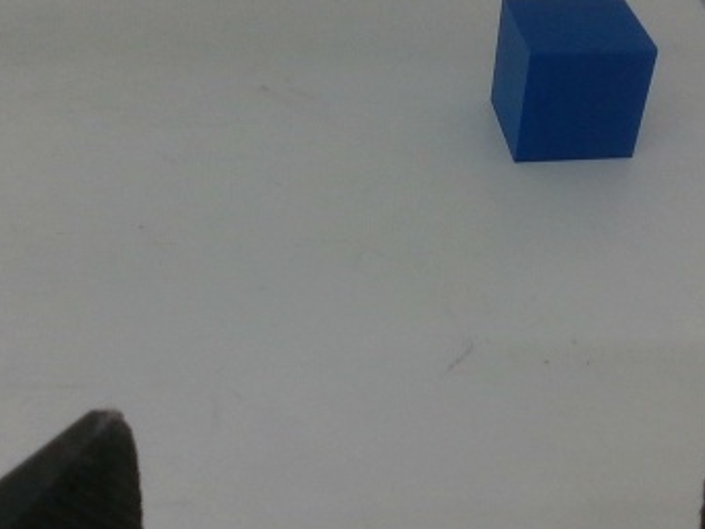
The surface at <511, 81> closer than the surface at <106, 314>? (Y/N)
N
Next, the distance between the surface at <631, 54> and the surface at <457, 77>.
0.104 m
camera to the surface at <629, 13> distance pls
0.372 m
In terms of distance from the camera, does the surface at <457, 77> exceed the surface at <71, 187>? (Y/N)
Y
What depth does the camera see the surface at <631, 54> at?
0.351 m
